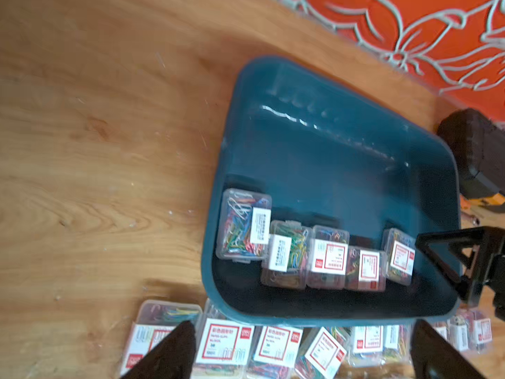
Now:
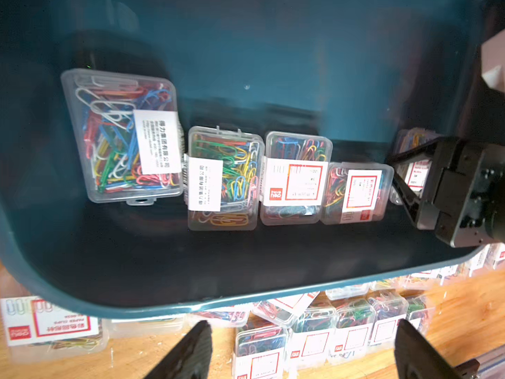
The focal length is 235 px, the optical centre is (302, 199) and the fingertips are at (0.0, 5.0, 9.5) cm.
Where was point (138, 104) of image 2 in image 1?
[253, 206]
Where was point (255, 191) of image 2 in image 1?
[305, 262]
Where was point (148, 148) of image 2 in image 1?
[255, 228]
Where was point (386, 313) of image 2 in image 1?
out of view
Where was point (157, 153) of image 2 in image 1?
[259, 231]
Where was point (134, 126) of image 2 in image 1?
[250, 216]
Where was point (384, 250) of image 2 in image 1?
[390, 313]
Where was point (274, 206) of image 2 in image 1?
[317, 272]
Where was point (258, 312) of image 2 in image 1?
[298, 373]
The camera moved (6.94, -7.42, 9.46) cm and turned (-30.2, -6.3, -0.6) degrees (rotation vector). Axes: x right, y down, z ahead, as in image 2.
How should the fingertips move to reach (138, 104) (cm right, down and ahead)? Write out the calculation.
Same point in image 1: (253, 206)
Lens distortion: small
With the camera's turn undone = (253, 206) rotated by (30.2, 6.3, 0.6) degrees = (276, 72)
Disparity in x = 276 - 138 = 138 px
Pixels from centre = 276 - 302 = -26 px
Depth = (focal length × move right - pixels from centre × move ahead) / disparity = (235 × 6.94 - (-26) × 9.46) / 138 = (1630.9 - (-245.96)) / 138 = 1876.86 / 138 = 13.6 cm
Right of the camera ≈ -9.5 cm
Down from the camera ≈ -5.2 cm
Offset = (right, down, depth) - fingertips = (-9.5, -5.2, 13.6) - (0.0, 5.0, 9.5) = (-9.5, -10.2, 4.1) cm
Between the fingers? no
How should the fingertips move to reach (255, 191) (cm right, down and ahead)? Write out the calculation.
Same point in image 1: (305, 262)
Lens distortion: small
With the camera's turn undone = (305, 262) rotated by (30.2, 6.3, 0.6) degrees = (332, 135)
Disparity in x = 332 - 255 = 77 px
Pixels from centre = 332 - 302 = 30 px
Depth = (focal length × move right - pixels from centre × move ahead) / disparity = (235 × 6.94 - 30 × 9.46) / 77 = (1630.9 - 283.8) / 77 = 1347.1 / 77 = 17.5 cm
Right of the camera = (x - centre x) × depth / focal length = (255 - 302) × 17.5 / 235 = -3.5 cm
Down from the camera = (y - centre y) × depth / focal length = (191 - 199) × 17.5 / 235 = -0.6 cm
Offset = (right, down, depth) - fingertips = (-3.5, -0.6, 17.5) - (0.0, 5.0, 9.5) = (-3.5, -5.6, 8.0) cm
Between the fingers? no
